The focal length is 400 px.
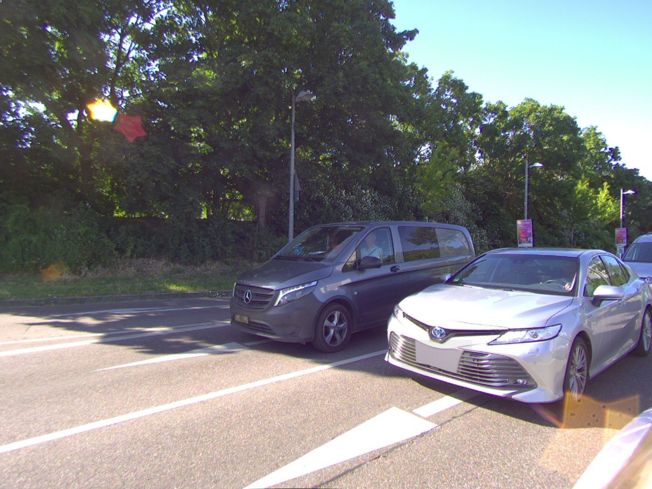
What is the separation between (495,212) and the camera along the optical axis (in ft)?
114

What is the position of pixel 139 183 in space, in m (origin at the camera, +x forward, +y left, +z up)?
(13.54, 6.46, 2.01)

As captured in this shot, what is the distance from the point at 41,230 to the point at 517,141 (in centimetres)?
2714

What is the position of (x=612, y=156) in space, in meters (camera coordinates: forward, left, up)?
(48.46, -32.59, 9.65)

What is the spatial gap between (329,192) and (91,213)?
34.9 feet

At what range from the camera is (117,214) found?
1738 centimetres

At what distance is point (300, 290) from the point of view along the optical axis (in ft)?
17.8

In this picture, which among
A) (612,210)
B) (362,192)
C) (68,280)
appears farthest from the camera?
(612,210)

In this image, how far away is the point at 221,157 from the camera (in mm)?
13598

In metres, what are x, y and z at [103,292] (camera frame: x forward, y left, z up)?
(9.77, 5.58, -1.16)

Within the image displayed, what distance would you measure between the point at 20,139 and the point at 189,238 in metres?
6.45

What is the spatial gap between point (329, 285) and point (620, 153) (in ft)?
191

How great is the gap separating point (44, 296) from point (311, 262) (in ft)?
23.9

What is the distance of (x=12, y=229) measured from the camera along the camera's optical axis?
11491mm

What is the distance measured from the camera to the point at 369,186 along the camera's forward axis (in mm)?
23624

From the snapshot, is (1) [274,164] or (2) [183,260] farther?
(1) [274,164]

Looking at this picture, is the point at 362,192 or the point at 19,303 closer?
the point at 19,303

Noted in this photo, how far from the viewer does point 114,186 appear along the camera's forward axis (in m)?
17.8

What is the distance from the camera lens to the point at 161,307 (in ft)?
29.3

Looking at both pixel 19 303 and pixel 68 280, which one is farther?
pixel 68 280

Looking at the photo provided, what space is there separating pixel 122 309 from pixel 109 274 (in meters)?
4.12

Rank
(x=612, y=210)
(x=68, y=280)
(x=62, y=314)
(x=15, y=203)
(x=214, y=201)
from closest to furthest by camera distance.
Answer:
(x=62, y=314) → (x=68, y=280) → (x=15, y=203) → (x=214, y=201) → (x=612, y=210)

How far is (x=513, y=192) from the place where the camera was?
3380cm
